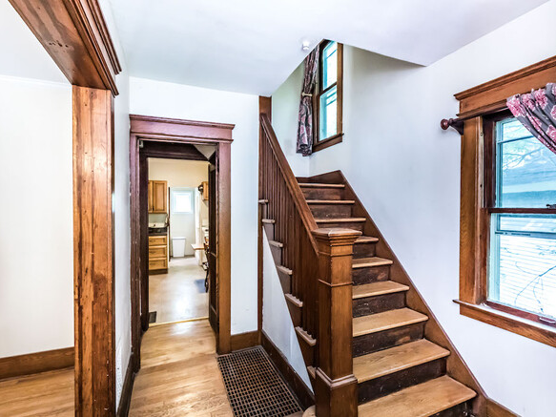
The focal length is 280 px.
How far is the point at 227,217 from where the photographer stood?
2846mm

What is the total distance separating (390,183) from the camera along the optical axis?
249 cm

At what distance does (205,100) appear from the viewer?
279 centimetres

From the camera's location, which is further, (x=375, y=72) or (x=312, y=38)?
(x=375, y=72)

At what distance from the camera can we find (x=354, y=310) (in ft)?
6.87

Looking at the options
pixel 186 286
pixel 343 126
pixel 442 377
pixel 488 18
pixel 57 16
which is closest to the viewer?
pixel 57 16

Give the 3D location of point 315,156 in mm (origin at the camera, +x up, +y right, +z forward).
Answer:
(710, 507, 3828)

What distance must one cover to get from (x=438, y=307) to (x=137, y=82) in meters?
3.09

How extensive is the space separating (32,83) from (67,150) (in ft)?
1.97

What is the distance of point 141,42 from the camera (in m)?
1.98

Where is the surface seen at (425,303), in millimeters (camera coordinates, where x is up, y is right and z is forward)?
(-728, 1130, 2137)

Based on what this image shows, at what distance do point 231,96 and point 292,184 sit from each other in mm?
1348

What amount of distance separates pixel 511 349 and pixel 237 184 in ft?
7.94

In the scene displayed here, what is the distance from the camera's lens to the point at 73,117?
1.48m

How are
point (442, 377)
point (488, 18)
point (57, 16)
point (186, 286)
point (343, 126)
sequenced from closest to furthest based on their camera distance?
point (57, 16) → point (488, 18) → point (442, 377) → point (343, 126) → point (186, 286)

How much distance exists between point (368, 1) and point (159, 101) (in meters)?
1.96

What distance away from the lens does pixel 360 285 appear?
235 centimetres

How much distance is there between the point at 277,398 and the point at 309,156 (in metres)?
2.88

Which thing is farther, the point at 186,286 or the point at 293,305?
the point at 186,286

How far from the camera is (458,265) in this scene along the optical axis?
189 centimetres

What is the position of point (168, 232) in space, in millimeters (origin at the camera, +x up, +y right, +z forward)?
(-615, -2825, 7401)

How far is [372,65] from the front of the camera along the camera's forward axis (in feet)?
8.90

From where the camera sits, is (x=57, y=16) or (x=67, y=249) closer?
(x=57, y=16)
